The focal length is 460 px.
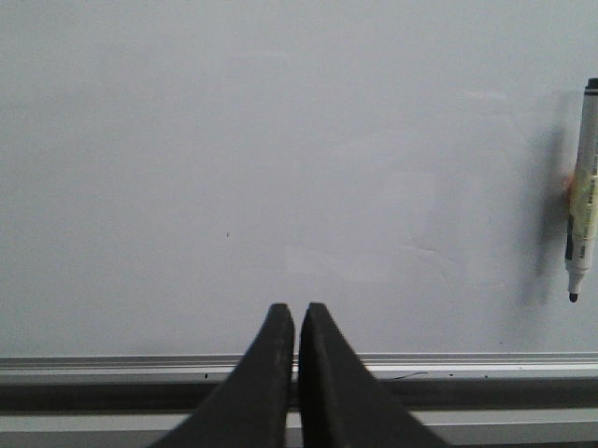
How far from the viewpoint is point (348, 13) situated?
0.248 m

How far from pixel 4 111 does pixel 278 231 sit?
16.3cm

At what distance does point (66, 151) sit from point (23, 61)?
0.050 metres

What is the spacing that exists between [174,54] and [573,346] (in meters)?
0.318

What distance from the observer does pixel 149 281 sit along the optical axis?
0.284m

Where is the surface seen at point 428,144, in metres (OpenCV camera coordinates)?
(0.075, -0.036, 0.270)

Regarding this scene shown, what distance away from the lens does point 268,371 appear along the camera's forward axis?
0.263 ft

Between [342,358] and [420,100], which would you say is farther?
[420,100]

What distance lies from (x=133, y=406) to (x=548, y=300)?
0.948 ft

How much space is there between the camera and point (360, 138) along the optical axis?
0.266m

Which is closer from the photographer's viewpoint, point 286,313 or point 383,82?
point 286,313

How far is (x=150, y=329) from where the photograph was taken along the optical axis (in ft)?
0.967

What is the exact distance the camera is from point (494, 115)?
268 millimetres

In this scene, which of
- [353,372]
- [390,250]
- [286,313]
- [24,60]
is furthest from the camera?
[390,250]

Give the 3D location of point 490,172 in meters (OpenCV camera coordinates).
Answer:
(0.114, -0.020, 0.277)

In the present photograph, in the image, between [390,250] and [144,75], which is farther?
[390,250]

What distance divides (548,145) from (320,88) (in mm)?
140

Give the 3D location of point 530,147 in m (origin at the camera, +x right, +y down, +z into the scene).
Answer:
(0.136, -0.035, 0.274)

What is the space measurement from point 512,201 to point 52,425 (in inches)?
13.21

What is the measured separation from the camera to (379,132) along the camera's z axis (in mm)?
266

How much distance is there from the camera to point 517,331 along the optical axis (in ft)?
1.022

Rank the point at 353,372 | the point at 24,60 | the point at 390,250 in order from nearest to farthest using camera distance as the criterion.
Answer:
1. the point at 353,372
2. the point at 24,60
3. the point at 390,250

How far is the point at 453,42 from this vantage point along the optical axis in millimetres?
255
